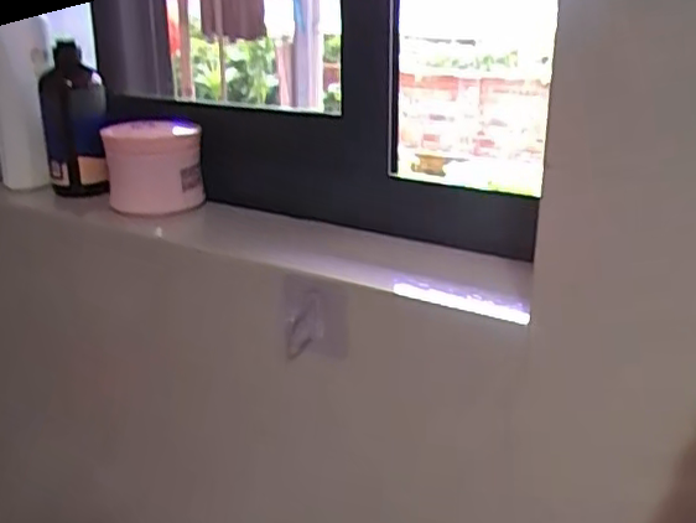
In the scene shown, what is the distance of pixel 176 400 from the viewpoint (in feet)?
2.664

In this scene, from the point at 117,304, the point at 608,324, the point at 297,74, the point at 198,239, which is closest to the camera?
the point at 608,324

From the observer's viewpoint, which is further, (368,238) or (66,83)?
(66,83)

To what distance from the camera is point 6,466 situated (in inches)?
36.55

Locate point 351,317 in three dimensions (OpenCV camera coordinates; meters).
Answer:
(0.003, 0.046, 0.604)

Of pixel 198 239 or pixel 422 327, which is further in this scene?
pixel 198 239

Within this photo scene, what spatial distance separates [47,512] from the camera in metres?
0.917

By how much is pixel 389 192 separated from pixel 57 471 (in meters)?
0.540

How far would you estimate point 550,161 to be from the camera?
0.481m

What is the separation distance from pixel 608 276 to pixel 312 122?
32.6 centimetres

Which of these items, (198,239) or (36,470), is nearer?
(198,239)

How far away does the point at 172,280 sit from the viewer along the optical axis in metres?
0.752

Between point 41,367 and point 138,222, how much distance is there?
0.250 meters

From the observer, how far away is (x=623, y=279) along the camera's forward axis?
614 mm

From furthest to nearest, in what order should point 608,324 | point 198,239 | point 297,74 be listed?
point 297,74 > point 198,239 > point 608,324

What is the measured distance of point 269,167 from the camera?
82.7cm

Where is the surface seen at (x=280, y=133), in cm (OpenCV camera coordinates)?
(-7.2, -13.7, 79.1)

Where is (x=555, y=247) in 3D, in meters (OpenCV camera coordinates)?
(0.168, -0.012, 0.600)

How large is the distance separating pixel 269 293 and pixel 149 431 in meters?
0.293

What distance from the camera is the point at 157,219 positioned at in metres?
0.767

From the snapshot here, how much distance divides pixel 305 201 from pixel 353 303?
24.9 cm

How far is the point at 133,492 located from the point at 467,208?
0.524 m

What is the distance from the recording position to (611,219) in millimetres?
544
